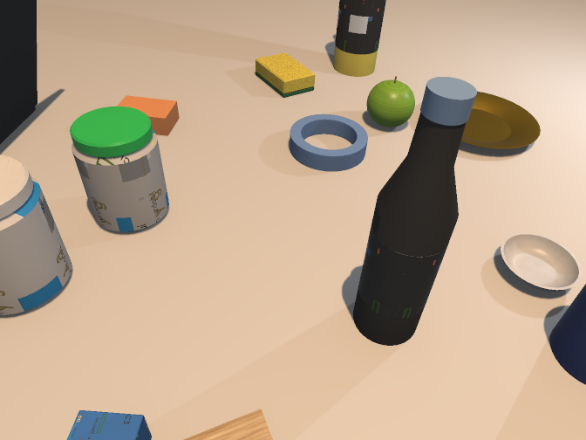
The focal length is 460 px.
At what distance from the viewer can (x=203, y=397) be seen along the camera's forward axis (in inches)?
14.40

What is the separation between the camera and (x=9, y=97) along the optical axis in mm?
588

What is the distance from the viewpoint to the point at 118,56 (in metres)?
0.820

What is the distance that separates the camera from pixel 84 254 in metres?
0.473

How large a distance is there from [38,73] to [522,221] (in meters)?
0.753

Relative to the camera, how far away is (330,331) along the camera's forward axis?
0.415 meters

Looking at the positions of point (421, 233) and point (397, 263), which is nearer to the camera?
point (421, 233)

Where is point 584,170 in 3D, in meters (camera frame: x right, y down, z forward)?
(0.405, -0.068, 0.623)

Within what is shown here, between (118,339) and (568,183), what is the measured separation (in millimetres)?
574

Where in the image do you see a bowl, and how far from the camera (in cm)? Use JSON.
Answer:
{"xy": [541, 262], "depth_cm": 48.3}

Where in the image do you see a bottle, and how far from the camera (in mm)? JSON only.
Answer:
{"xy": [414, 218], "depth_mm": 310}

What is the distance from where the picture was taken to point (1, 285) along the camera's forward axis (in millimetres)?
387

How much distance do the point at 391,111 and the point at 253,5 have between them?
57.8 centimetres

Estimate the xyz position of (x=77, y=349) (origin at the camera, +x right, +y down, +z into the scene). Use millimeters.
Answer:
(-180, 108, 394)

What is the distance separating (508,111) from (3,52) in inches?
27.41

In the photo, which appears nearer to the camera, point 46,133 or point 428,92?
point 428,92

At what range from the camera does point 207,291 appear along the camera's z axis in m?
0.444

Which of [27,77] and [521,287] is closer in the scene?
[521,287]

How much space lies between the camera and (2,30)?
52.4cm
